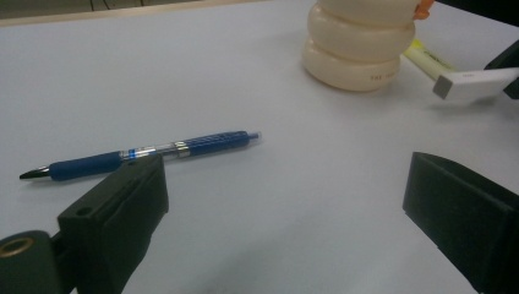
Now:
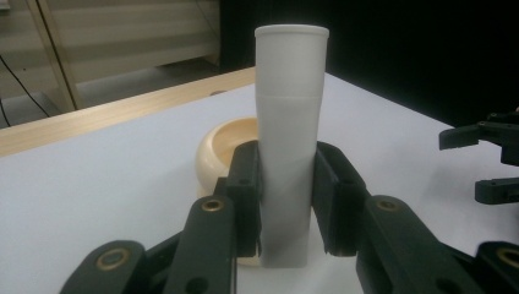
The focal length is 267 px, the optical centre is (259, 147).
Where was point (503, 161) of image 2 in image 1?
out of view
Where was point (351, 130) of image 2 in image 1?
[439, 32]
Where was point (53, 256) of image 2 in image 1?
[189, 66]
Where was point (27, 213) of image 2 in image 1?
[165, 44]
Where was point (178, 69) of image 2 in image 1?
hidden
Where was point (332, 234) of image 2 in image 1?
on the gripper
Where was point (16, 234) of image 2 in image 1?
[161, 53]
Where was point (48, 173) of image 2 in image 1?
[173, 26]
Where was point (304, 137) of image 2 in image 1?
moved
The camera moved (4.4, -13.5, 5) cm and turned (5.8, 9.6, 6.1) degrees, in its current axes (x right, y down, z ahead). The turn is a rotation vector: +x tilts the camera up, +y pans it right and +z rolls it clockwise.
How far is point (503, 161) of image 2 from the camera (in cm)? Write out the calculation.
Match in image 1: out of view, so can't triangulate
Depth ≈ 28.7 cm
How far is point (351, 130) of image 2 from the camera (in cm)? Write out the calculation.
Match in image 1: (439, 32)
Lens distortion: small
Without the rotation = (439, 32) rotated by (-5.8, -9.6, -6.1) degrees = (365, 57)
Parallax in y = 57 - 130 = -73 px
Pixels from centre = 57 - 147 = -90 px
Depth = (focal length × move down - pixels from centre × move ahead) / parallax = (267 × (-13.5) - (-90) × 5) / (-73) = (-3604.5 - (-450)) / (-73) = -3154.5 / (-73) = 43.2 cm
